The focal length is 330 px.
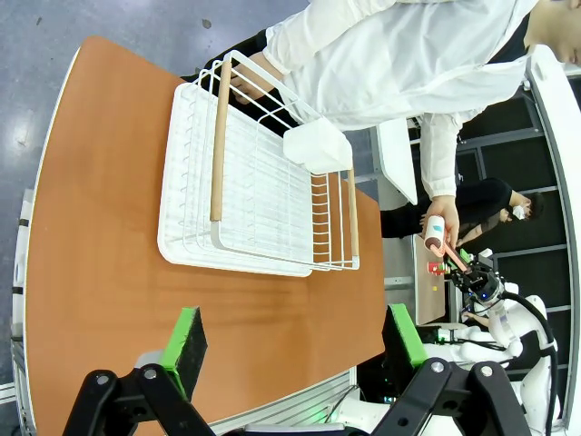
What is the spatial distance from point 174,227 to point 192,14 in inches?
72.10

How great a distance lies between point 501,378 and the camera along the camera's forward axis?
0.273 ft

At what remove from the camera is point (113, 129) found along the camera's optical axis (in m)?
0.412

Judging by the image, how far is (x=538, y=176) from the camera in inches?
110.62

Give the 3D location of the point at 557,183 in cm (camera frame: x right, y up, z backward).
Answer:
(283.3, 41.2, -264.6)

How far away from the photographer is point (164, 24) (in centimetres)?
151.4

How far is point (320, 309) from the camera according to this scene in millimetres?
816

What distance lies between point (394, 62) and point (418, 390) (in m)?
0.671

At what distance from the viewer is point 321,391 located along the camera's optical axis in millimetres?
905

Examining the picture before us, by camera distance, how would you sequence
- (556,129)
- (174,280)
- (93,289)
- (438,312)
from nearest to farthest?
(93,289)
(174,280)
(438,312)
(556,129)

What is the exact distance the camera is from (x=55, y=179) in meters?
0.335

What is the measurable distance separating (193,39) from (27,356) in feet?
6.273

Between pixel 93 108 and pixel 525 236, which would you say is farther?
pixel 525 236

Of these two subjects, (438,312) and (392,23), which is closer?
(392,23)

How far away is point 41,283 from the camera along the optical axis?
11.91 inches

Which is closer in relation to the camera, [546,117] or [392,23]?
[392,23]

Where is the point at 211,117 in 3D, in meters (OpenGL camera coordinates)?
(-0.147, 0.197, -0.585)

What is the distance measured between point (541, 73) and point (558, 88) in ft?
0.927

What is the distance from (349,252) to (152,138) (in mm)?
715

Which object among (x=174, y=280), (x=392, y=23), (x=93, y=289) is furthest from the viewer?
(x=392, y=23)

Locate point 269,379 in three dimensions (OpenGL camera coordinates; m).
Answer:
(-0.042, -0.314, -0.611)

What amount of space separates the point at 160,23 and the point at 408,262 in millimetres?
2094

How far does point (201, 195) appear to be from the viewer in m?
0.528
